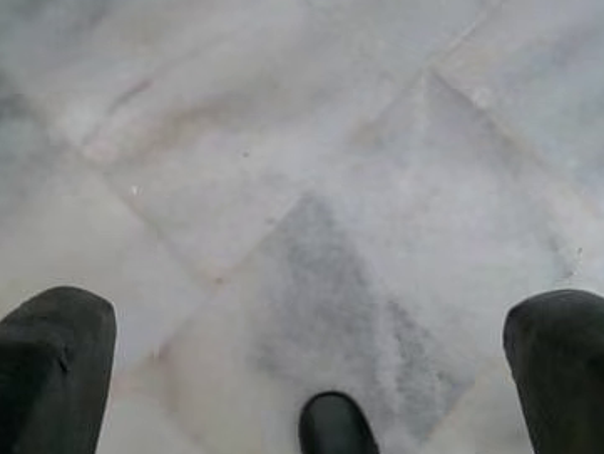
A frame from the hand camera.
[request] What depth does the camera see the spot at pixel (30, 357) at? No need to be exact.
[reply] Approximately 3 inches.
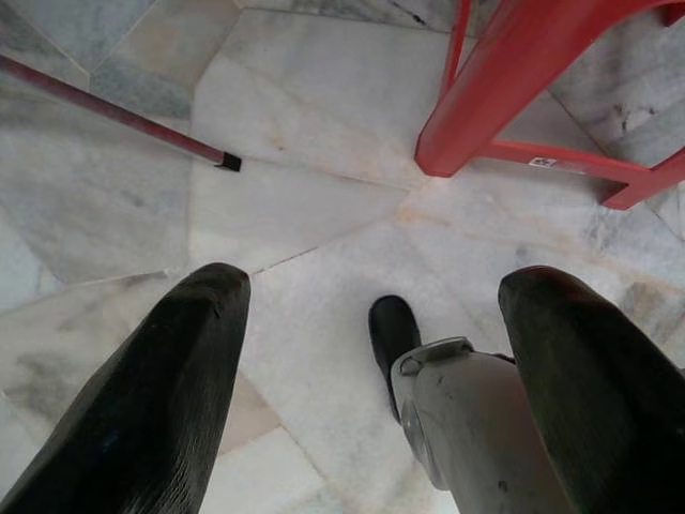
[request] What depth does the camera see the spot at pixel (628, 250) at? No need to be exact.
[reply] Approximately 26 inches.
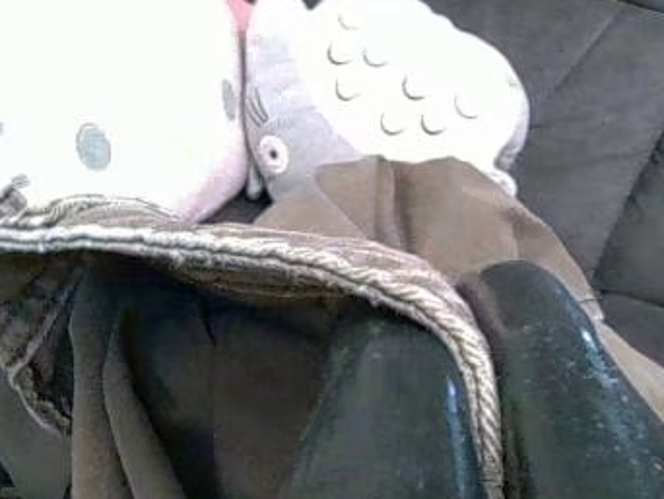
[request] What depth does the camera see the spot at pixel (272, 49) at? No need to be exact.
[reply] Approximately 32 inches.
